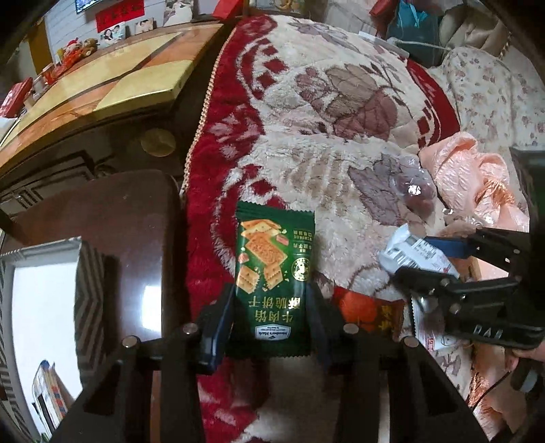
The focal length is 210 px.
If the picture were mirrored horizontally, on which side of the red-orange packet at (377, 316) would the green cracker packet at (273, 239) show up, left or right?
Right.
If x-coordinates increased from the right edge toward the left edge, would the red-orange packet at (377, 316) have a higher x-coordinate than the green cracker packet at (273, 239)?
No.
